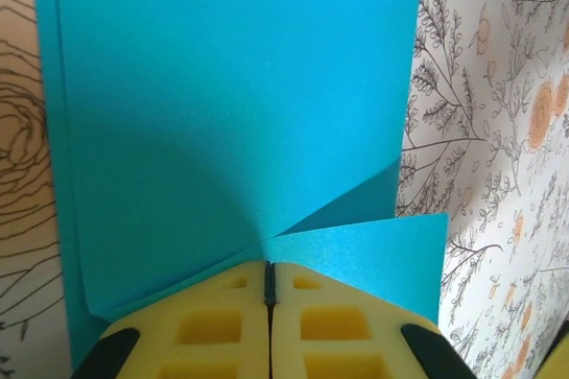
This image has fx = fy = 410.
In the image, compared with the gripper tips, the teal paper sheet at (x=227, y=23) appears higher.
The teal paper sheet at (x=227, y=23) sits 0.06 m from the gripper's fingertips.
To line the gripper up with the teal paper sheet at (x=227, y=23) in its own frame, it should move 0.01 m to the left and 0.06 m up.
